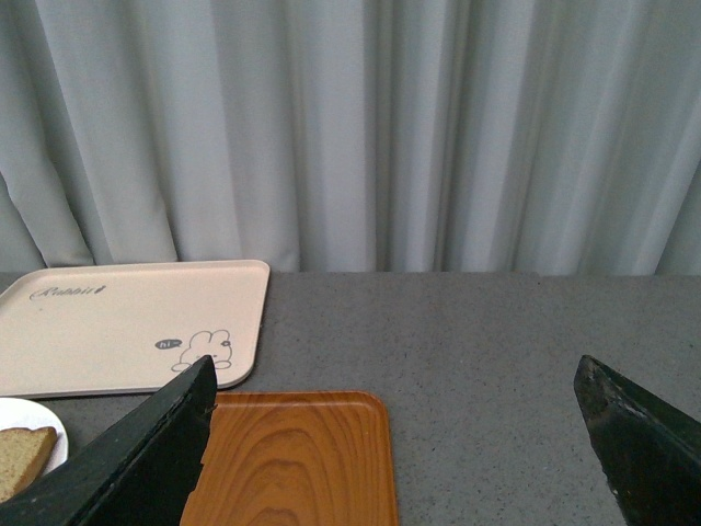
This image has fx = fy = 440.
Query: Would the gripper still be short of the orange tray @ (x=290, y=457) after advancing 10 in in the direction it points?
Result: No.
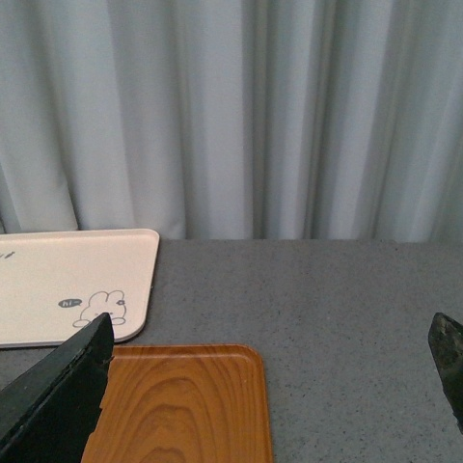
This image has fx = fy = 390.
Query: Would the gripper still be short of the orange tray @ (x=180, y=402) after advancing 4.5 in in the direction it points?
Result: Yes.
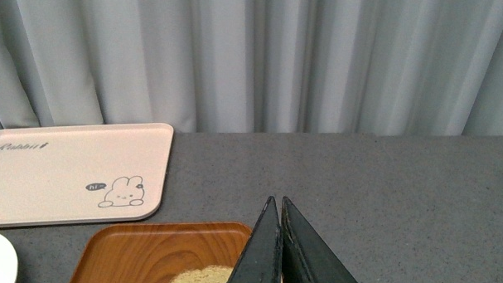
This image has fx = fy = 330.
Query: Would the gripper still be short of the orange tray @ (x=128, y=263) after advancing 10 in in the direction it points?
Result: No.
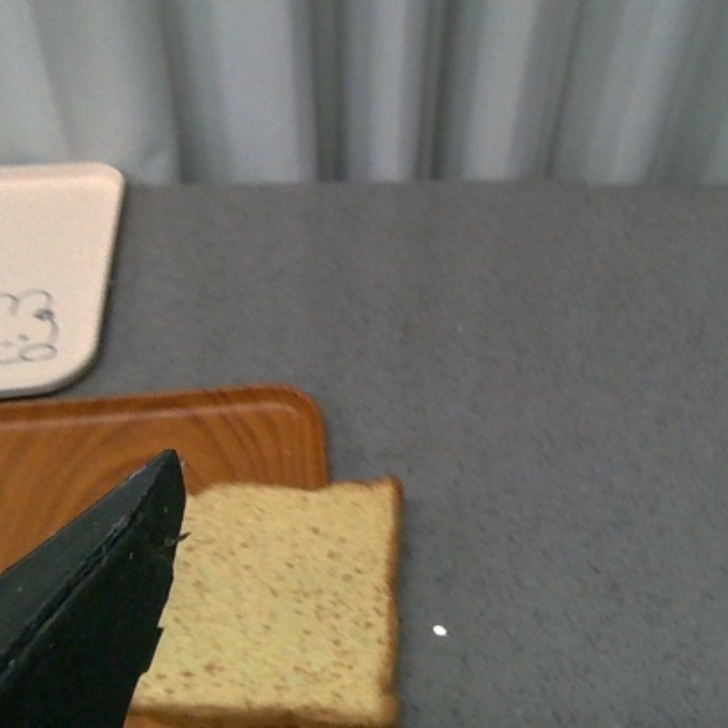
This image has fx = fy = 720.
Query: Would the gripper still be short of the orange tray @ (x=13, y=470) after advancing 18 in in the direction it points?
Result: No.
